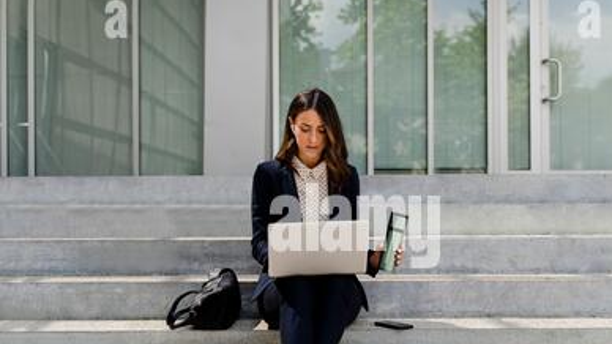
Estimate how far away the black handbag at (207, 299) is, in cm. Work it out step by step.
Edge pixels: (168, 327), (239, 282)
Physical size ≈ 40.0 cm
Size in pixels = √((239 - 168)² + (327 - 282)²) = 84 px
Focal length ≈ 680 px
Distance = focal length · physical size / size in pixels = 680 · 40.0 / 84 = 323.8 cm
